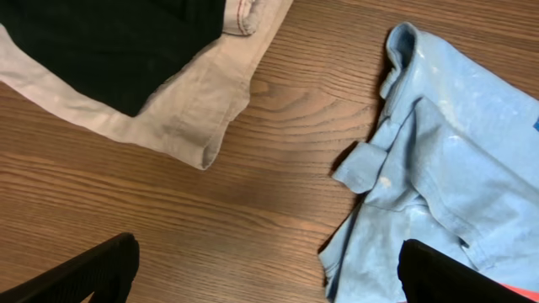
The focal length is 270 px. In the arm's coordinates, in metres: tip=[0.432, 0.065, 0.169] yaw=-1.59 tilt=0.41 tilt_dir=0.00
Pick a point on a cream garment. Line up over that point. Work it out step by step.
Cream garment: pixel (178, 126)
Where the gripper would land: (270, 177)
Offset right in the image ~ -0.068 m
Offset up in the image ~ 0.047 m
Image right, in the arm's axes = (cos(yaw), sin(yaw)) = (cos(-1.59), sin(-1.59)) = (-0.019, -1.000)
Image up, in the arm's axes = (-sin(yaw), cos(yaw)) = (1.000, -0.019)
Move = offset right * image right + offset up * image up = -0.068 * (-0.019, -1.000) + 0.047 * (1.000, -0.019) = (0.048, 0.067) m
Target = tip + move = (0.432, 0.065) + (0.048, 0.067) = (0.480, 0.132) m
Length of the move = sqrt(0.048**2 + 0.067**2) = 0.082 m
Already lined up (within 0.02 m)? 0.082 >= 0.02, so no
